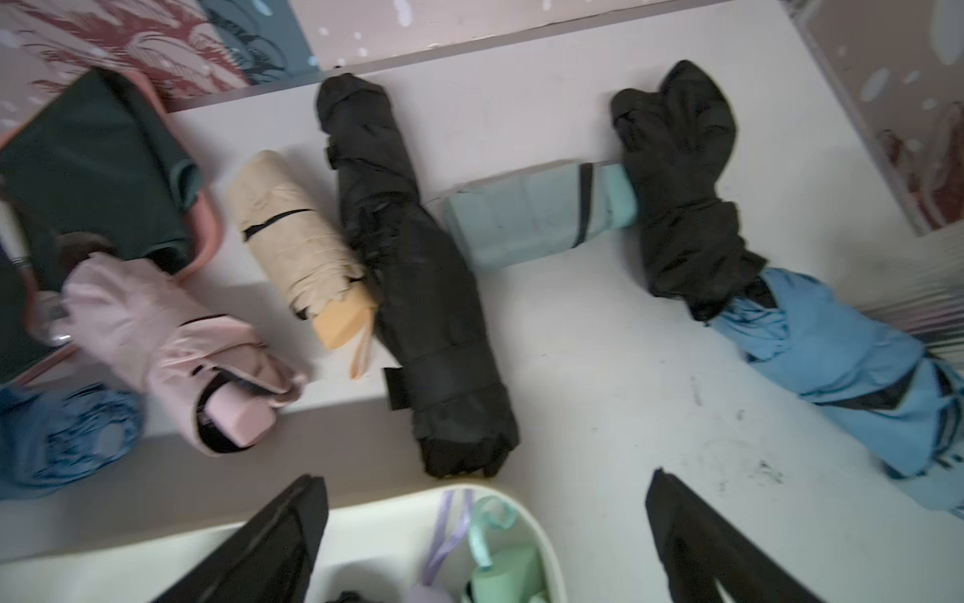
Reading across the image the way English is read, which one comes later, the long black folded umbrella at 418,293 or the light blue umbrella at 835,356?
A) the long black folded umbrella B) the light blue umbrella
B) the light blue umbrella
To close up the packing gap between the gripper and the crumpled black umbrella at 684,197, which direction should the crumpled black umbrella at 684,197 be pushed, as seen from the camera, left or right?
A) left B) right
A) left
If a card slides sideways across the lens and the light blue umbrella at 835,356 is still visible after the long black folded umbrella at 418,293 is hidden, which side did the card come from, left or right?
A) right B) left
B) left
